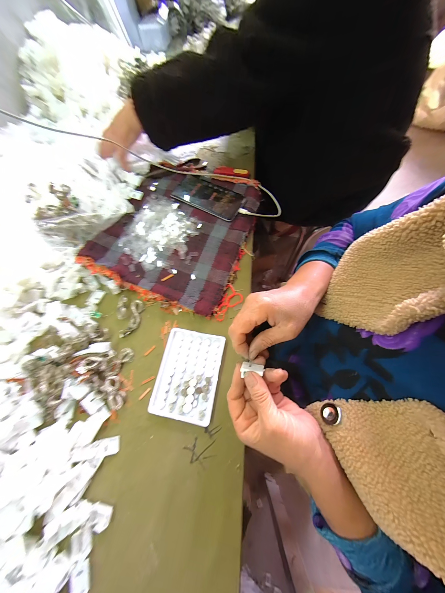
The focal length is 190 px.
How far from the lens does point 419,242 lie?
0.19m

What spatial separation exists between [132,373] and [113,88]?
2.875ft

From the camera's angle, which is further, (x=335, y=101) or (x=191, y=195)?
(x=335, y=101)

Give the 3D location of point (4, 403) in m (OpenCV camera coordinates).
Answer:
(-0.331, 0.162, 0.292)

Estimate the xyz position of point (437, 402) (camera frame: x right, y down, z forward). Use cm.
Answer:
(17.8, 8.7, 15.9)

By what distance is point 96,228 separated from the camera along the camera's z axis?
40.2cm

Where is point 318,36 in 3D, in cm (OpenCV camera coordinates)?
(17.0, -46.1, 34.1)

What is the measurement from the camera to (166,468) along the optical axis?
0.877 feet

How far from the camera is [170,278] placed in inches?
14.21

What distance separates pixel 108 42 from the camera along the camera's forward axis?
2.060 feet

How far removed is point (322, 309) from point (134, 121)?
0.55 m

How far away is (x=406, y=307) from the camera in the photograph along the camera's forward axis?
160mm

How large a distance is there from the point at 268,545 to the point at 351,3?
1.63m

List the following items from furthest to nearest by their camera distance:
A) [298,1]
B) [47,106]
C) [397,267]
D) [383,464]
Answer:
[47,106]
[298,1]
[397,267]
[383,464]

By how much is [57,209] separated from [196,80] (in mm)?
379

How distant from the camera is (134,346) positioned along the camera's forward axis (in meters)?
0.33

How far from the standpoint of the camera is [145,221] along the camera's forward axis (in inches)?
15.90

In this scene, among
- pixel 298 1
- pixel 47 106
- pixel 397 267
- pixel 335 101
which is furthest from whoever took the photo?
pixel 47 106

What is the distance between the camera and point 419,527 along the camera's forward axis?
0.14 metres

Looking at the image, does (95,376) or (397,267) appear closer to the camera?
(397,267)

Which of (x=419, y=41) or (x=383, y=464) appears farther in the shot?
(x=419, y=41)

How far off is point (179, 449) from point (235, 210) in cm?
43.2

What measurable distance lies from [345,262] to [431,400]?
0.16 m
